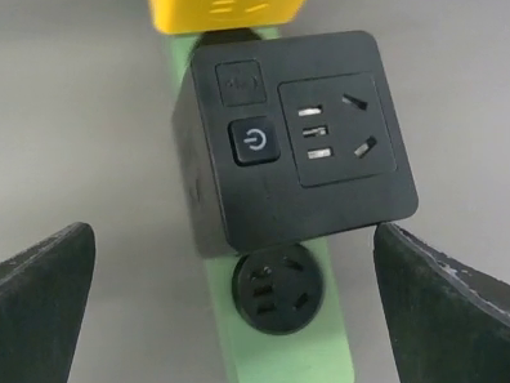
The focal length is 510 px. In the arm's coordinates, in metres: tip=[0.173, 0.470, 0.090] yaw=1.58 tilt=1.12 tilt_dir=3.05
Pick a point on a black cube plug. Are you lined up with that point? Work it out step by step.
Black cube plug: at (292, 151)
Spot straight below the gripper: (233, 236)
Error right in the picture ~ 0.012 m
Error up in the picture ~ 0.022 m
Picture right, in the arm's axes = (cos(yaw), sin(yaw)) = (cos(1.58), sin(1.58)) = (-0.009, 1.000)
Picture up, in the arm's axes = (-sin(yaw), cos(yaw)) = (-1.000, -0.009)
Move = error right * picture right + error up * picture up = 0.012 * (-0.009, 1.000) + 0.022 * (-1.000, -0.009) = (-0.022, 0.012) m
Target = tip + move = (0.173, 0.470) + (-0.022, 0.012) = (0.151, 0.482) m
Distance to move = sqrt((-0.022)**2 + 0.012**2) = 0.025 m
Lined up (within 0.02 m)? 0.025 >= 0.02, so no
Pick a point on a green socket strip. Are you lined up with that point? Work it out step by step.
Green socket strip: at (285, 377)
Spot straight below the gripper: (233, 236)
Error right in the picture ~ 0.036 m
Error up in the picture ~ -0.050 m
Picture right, in the arm's axes = (cos(yaw), sin(yaw)) = (cos(1.58), sin(1.58)) = (-0.009, 1.000)
Picture up, in the arm's axes = (-sin(yaw), cos(yaw)) = (-1.000, -0.009)
Move = error right * picture right + error up * picture up = 0.036 * (-0.009, 1.000) + (-0.050) * (-1.000, -0.009) = (0.050, 0.036) m
Target = tip + move = (0.173, 0.470) + (0.050, 0.036) = (0.223, 0.506) m
Distance to move = sqrt(0.050**2 + 0.036**2) = 0.062 m
Lined up (within 0.02 m)? 0.062 >= 0.02, so no
